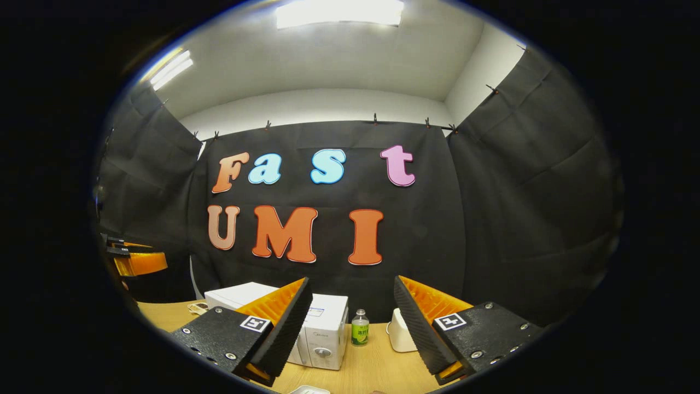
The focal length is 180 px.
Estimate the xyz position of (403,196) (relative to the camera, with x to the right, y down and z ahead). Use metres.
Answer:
(0.263, -0.029, 0.846)

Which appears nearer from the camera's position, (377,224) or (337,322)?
(337,322)

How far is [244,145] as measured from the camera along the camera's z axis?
0.983m

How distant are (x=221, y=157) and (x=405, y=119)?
1892mm

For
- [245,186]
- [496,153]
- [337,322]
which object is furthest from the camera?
[245,186]

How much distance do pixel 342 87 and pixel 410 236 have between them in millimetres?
2242

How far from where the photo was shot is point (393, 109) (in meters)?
1.789

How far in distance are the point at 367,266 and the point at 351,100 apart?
80.58 inches

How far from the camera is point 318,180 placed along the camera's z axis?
2.874 feet

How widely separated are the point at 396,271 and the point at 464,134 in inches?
40.79

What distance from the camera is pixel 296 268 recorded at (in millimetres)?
741

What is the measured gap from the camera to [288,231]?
2.603 ft

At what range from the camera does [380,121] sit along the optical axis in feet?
3.437

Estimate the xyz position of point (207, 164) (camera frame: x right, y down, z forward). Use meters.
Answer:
(-1.060, -0.308, 0.924)

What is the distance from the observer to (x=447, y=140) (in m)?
1.058

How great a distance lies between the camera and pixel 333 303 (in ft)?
1.569

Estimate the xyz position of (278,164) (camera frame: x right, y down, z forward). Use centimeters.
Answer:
(-42.3, -23.7, 92.0)

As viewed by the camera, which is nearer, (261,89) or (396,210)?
(396,210)

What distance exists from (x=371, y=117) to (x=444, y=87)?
1245mm

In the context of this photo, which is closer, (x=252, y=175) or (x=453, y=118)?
(x=252, y=175)

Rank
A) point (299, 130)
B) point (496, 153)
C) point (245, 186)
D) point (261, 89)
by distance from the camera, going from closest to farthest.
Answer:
point (496, 153), point (245, 186), point (299, 130), point (261, 89)

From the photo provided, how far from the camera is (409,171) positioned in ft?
2.939

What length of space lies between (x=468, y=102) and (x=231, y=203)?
2484mm
